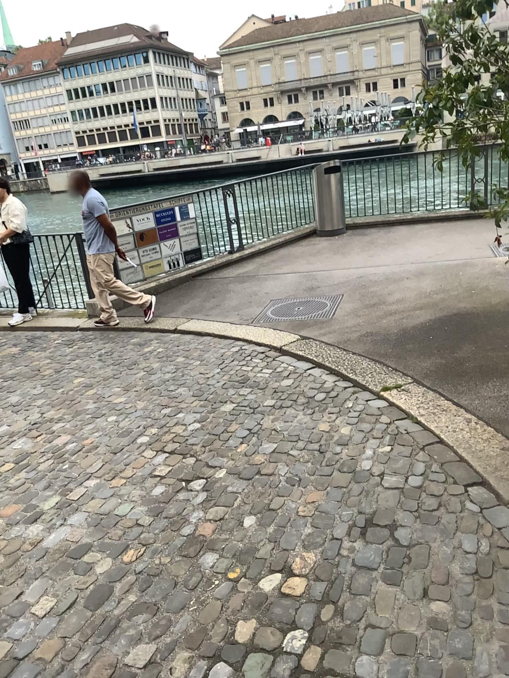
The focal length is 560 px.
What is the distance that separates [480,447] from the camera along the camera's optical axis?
2.96 m

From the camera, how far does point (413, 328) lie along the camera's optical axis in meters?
4.77

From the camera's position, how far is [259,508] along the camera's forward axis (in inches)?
106

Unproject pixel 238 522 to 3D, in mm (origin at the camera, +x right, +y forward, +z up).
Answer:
(-68, 2602, -877)

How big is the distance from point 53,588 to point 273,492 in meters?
1.07

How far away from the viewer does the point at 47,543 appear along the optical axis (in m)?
2.62

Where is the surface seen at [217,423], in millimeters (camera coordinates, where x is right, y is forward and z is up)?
(-234, 3678, -601)

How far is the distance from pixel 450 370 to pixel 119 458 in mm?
2294

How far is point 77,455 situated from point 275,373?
1687 mm

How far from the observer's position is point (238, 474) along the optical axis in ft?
9.94

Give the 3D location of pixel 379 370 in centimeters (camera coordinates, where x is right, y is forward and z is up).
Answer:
(93, 418, -29)

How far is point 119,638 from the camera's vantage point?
202 cm

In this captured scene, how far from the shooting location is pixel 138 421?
3855mm

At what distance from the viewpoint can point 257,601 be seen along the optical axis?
2.11 meters

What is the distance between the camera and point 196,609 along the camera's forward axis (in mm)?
2109

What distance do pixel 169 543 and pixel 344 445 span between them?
3.80 ft
